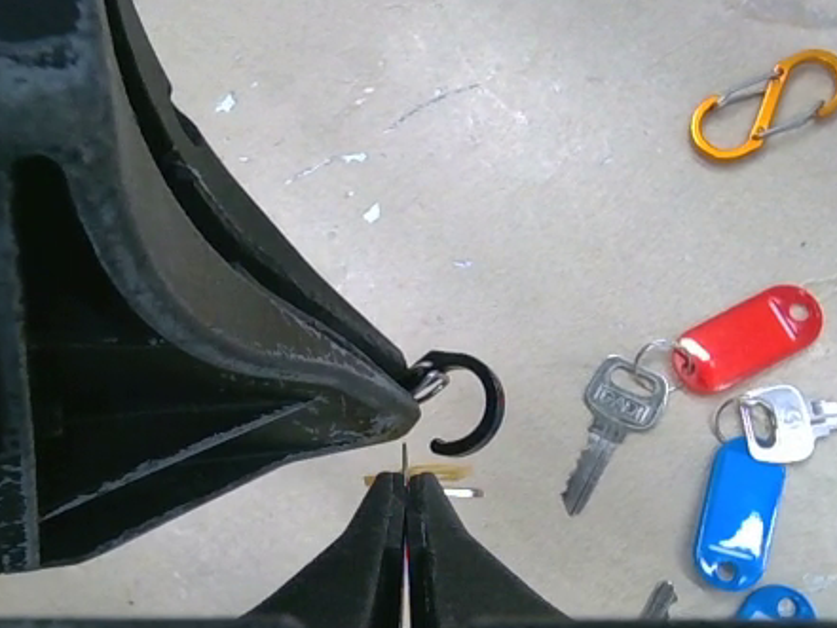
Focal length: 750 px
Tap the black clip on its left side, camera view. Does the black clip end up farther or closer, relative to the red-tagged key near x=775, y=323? closer
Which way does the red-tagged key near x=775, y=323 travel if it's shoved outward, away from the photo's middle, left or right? right
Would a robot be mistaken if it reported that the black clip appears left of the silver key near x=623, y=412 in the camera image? no
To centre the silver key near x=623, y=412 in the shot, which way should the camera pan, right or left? right
